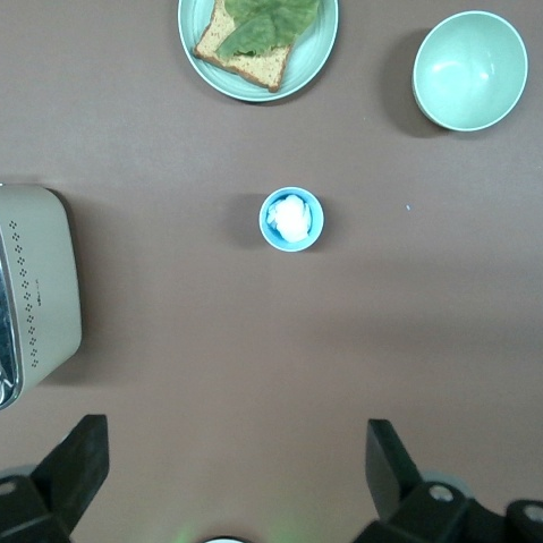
Q1. Verify: TCP axis passes within 5 cm of the grey-blue cup at pixel (293, 219).
[a] No
[b] Yes
A1. a

Q2. What distance is the grey-blue cup at pixel (293, 219) from the camera at?
[a] 58 cm
[b] 125 cm
A2. a

